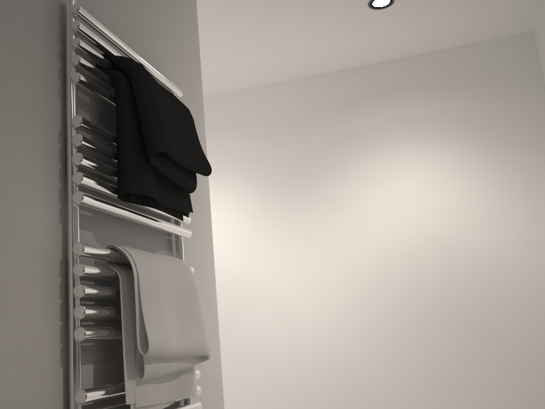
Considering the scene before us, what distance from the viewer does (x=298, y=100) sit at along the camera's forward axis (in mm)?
3184

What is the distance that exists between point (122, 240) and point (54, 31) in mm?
423

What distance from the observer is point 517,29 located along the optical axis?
9.47 ft

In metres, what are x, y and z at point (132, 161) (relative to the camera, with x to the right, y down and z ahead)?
(-0.26, -0.08, 1.18)

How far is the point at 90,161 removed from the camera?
43.9 inches

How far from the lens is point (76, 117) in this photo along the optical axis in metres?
1.11

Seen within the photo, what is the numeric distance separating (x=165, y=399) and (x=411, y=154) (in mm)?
2051

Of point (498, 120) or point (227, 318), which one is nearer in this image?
point (498, 120)

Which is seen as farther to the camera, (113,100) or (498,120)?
(498,120)

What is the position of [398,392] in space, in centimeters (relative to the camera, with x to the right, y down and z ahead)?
(55, 82, 281)

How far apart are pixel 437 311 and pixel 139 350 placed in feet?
6.50

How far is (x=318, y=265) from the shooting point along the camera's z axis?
301 centimetres

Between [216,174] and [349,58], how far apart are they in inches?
34.7

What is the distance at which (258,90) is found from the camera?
10.7 feet

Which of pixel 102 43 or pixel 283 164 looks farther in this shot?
pixel 283 164

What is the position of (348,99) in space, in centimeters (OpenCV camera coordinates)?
(37, -52, 311)

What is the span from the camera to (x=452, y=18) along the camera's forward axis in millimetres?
2725

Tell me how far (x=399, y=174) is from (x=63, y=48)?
207 cm

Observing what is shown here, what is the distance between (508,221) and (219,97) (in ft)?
5.08

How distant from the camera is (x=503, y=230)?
110 inches

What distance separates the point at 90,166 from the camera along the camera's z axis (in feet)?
3.67

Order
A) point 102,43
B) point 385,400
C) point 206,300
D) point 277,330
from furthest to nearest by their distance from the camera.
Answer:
point 277,330 > point 385,400 > point 206,300 > point 102,43

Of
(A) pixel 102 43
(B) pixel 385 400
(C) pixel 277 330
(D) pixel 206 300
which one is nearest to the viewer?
(A) pixel 102 43
